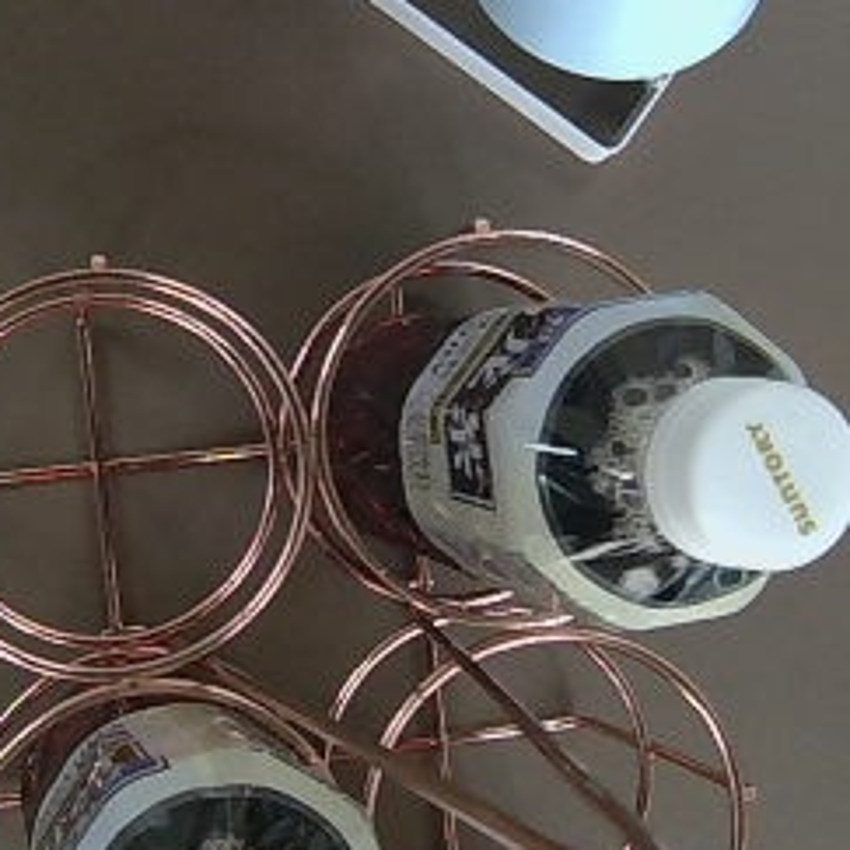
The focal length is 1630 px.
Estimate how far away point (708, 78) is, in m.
0.481
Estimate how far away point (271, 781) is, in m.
0.283
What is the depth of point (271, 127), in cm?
46.3
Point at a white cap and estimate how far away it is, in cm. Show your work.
Position in the image: (753, 466)
Opposite edges: (753, 379), (753, 568)
Apparent span = 568 − 379 = 189 px
True span ≈ 3.0 cm
Distance = focal length × true span ÷ apparent span = 1630 × 3.0 ÷ 189 = 25.9 cm
